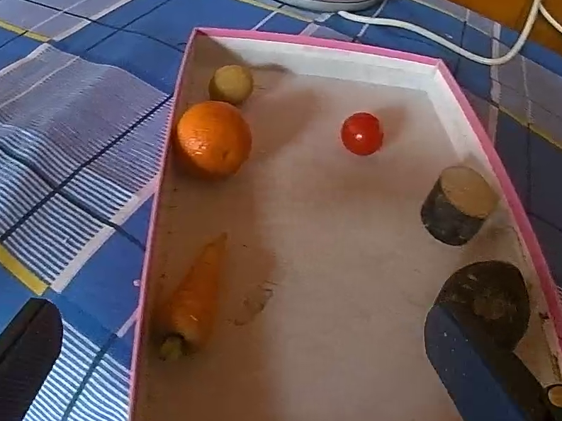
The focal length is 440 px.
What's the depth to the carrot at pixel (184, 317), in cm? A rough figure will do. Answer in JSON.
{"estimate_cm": 15}

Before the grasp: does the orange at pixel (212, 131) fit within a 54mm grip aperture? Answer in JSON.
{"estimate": true}

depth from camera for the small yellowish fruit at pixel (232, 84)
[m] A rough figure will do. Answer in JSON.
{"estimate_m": 0.26}

